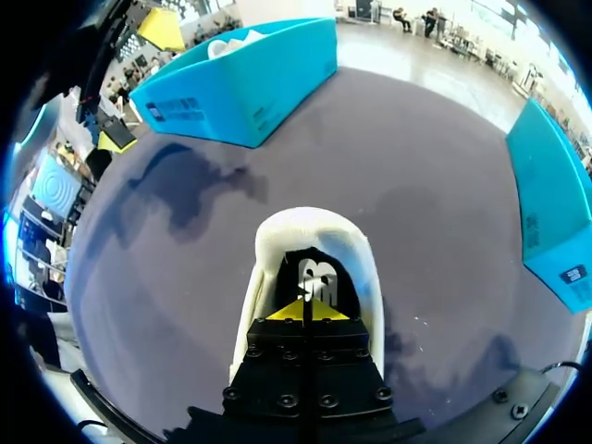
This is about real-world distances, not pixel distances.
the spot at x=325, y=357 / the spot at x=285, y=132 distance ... 10.5 inches
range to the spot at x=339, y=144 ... 9.1 inches
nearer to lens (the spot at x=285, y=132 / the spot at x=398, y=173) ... The spot at x=398, y=173
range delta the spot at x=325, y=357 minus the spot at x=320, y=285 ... -2.3 inches
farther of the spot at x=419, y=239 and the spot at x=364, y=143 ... The spot at x=364, y=143
